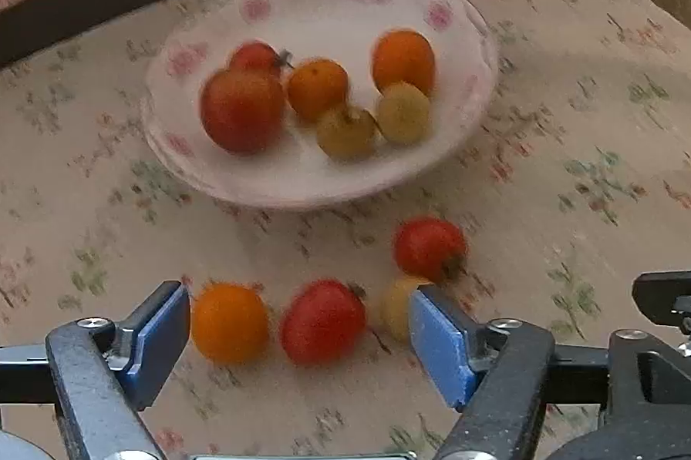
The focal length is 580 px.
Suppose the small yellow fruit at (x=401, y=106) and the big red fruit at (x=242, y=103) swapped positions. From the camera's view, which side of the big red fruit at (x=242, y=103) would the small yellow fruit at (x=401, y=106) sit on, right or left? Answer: left
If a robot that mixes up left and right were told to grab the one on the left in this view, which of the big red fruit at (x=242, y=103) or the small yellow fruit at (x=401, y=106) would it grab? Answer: the small yellow fruit
